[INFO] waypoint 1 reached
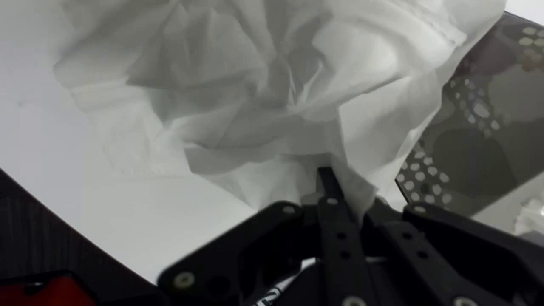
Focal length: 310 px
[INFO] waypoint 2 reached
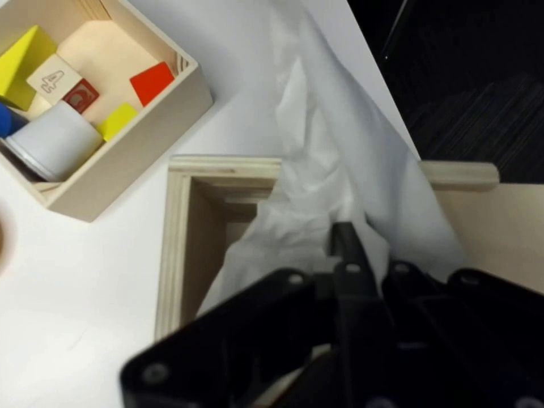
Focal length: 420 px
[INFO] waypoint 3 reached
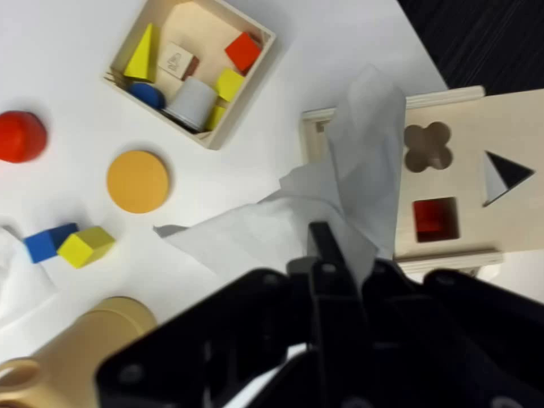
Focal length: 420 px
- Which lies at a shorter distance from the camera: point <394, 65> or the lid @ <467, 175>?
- Should be the lid @ <467, 175>.
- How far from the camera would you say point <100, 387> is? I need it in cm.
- Point <100, 387> sits about 7.8 cm away.
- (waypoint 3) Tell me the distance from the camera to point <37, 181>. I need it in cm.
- Approximately 49.1 cm.
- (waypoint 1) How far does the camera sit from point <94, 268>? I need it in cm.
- Roughly 138.2 cm.
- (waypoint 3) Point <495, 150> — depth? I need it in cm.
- Estimated at 34.0 cm.
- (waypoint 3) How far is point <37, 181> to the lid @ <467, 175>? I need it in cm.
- The distance is about 46.5 cm.
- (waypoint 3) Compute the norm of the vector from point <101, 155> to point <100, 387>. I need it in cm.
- 45.1 cm
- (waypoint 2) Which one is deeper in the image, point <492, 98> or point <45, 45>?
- Point <492, 98> is deeper.
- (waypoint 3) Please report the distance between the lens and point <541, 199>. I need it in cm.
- Its depth is about 34.1 cm.
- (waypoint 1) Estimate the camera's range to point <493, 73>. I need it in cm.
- Approximately 18.2 cm.
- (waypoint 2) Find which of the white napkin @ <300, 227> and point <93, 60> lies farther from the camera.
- Point <93, 60> is the more distant one.
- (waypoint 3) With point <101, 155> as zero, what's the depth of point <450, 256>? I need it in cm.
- Estimated -14.5 cm.
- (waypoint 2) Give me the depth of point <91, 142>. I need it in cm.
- It's 28.6 cm away.
